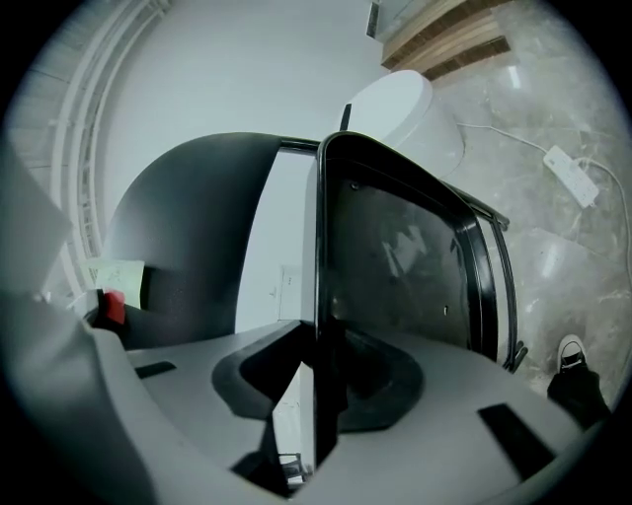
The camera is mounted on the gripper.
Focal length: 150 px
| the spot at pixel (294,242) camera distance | 116.9cm |
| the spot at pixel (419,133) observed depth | 39.1cm |
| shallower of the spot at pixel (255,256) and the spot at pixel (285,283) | the spot at pixel (285,283) |
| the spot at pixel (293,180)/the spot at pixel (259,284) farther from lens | the spot at pixel (259,284) |
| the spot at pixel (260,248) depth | 112.4cm |
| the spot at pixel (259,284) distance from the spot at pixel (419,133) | 139.7cm |
